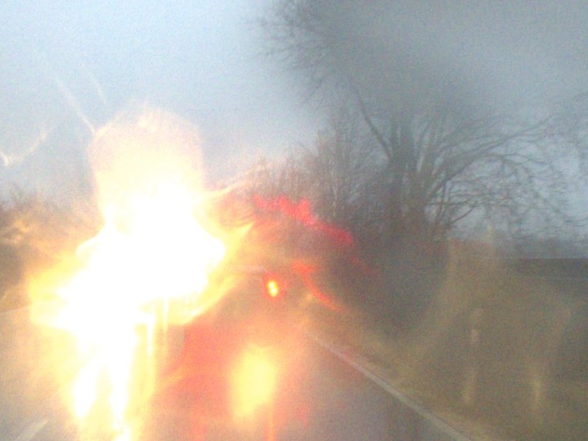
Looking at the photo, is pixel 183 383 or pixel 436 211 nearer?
pixel 183 383

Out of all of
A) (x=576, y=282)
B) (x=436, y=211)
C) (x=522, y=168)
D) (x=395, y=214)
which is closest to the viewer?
(x=576, y=282)

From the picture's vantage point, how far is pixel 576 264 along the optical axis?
21776 millimetres

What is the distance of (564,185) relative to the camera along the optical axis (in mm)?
27478

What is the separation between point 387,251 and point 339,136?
23.6m

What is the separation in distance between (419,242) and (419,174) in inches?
63.1

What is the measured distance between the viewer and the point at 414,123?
30.8 metres

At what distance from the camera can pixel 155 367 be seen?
18.2m

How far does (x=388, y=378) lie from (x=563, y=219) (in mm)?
11796

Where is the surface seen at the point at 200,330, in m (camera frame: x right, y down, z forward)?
(-1.40, 1.57, 18.38)

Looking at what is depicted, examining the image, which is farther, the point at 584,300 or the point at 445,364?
the point at 584,300

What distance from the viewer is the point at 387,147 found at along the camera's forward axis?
121 feet

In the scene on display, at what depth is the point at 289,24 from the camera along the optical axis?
32034 mm

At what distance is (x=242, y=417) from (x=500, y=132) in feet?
50.7

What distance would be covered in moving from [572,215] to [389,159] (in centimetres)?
1006

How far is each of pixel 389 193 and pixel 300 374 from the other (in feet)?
62.7

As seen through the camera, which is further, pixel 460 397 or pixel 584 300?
pixel 584 300

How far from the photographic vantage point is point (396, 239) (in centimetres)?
3692

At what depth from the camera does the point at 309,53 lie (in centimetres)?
3171

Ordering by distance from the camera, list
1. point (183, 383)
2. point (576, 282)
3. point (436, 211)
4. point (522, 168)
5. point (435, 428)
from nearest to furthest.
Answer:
point (435, 428), point (183, 383), point (576, 282), point (522, 168), point (436, 211)

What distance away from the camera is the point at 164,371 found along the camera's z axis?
1817cm

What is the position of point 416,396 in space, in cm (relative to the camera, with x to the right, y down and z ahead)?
(144, 199, 1466)

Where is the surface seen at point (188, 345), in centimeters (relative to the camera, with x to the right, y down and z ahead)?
(-158, 179, 1839)
